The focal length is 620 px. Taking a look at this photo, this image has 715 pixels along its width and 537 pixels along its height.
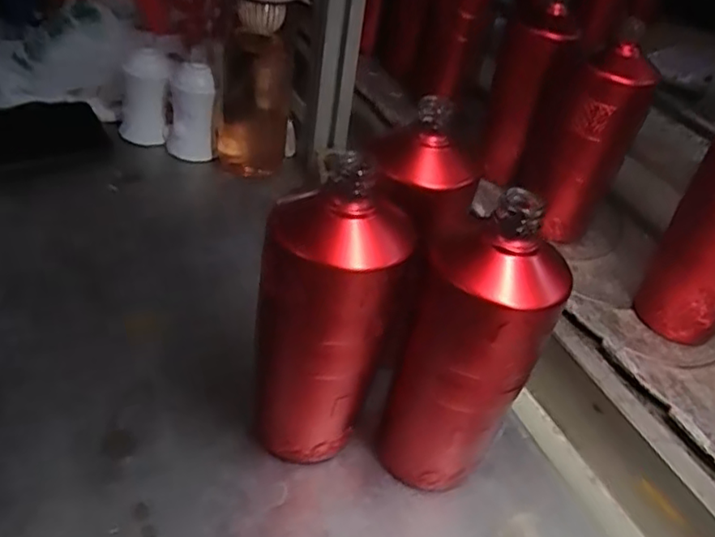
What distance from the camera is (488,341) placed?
0.339 m

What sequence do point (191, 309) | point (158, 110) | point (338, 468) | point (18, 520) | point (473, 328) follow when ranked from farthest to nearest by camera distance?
1. point (158, 110)
2. point (191, 309)
3. point (338, 468)
4. point (18, 520)
5. point (473, 328)

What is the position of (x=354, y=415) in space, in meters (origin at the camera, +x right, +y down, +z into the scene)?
(-0.002, 0.097, 0.411)

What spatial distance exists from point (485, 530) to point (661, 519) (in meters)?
0.136

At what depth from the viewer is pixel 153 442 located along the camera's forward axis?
0.426 metres

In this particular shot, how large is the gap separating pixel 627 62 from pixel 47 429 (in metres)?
0.592

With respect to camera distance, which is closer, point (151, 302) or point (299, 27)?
point (151, 302)

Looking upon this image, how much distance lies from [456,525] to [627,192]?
1.941 ft

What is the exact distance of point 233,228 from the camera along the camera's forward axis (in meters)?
0.639

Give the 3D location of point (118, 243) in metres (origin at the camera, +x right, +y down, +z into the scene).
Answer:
(-0.236, -0.024, 0.615)

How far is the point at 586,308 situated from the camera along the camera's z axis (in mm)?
592

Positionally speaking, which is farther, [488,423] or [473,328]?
[488,423]

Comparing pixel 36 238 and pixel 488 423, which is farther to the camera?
pixel 36 238

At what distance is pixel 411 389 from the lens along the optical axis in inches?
15.13

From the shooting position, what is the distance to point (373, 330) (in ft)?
1.174

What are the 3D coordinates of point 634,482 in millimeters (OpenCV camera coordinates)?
(207, 160, 467)

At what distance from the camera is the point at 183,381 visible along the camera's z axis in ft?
1.568

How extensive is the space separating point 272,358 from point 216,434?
0.079 meters

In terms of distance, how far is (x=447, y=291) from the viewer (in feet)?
1.100

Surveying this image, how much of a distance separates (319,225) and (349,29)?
0.377 meters

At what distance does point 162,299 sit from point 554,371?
1.130 feet

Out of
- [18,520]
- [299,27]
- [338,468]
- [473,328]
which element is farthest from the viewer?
[299,27]

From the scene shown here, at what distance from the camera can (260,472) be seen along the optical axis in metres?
0.422
